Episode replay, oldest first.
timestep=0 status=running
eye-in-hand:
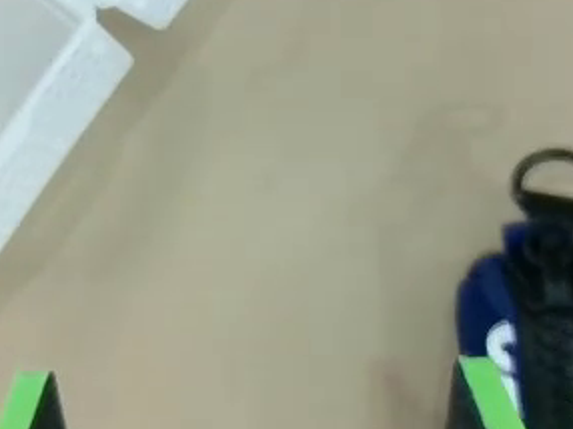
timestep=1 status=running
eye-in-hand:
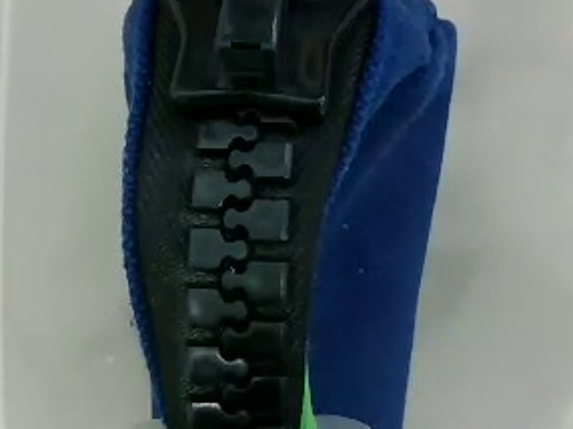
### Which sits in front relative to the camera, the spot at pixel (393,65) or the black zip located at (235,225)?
the black zip located at (235,225)

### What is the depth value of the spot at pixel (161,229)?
roughly 0.094 m

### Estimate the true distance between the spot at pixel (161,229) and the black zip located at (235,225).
roughly 0.012 m

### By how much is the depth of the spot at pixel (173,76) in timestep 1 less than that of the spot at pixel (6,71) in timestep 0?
0.325 m

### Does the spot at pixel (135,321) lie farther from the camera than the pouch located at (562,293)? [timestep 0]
yes

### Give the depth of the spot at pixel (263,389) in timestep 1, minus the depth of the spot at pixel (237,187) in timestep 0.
-0.287 m

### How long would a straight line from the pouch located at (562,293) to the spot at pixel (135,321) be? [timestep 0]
roughly 0.225 m

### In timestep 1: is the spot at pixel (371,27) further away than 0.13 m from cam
no

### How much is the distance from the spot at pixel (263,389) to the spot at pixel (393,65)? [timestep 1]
roughly 0.060 m

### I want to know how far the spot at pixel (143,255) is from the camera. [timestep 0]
roughly 0.386 m

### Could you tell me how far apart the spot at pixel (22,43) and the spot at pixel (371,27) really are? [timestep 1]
roughly 0.124 m

